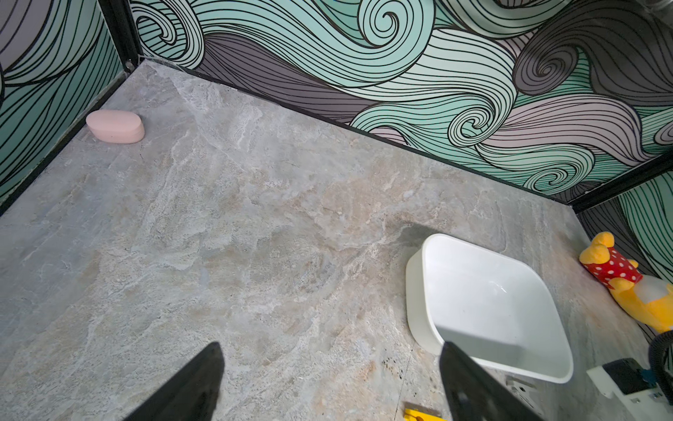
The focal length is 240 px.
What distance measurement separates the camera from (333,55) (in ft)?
1.53

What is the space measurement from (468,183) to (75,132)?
767 mm

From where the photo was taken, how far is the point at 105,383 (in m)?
0.23

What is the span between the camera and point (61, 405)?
0.21 m

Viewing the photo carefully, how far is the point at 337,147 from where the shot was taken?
493 mm

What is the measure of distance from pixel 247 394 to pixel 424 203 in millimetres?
428

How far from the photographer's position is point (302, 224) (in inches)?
14.86

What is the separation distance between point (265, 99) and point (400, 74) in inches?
11.26

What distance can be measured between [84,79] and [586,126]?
3.367 ft

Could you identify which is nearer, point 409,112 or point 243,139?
point 243,139

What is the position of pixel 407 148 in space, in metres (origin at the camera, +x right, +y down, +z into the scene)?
(0.197, -0.162, 0.619)

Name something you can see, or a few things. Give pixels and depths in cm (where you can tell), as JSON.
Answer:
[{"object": "plush toy", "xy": [626, 278]}, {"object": "pink oval block", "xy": [114, 125], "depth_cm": 32.6}]

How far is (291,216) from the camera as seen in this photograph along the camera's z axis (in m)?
0.38

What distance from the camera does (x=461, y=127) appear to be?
575 millimetres

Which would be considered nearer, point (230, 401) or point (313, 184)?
point (230, 401)

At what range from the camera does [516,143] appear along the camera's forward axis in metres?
0.60

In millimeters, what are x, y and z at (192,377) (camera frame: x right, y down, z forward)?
(-43, 47, 73)

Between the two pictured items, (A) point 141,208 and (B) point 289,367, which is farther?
(A) point 141,208
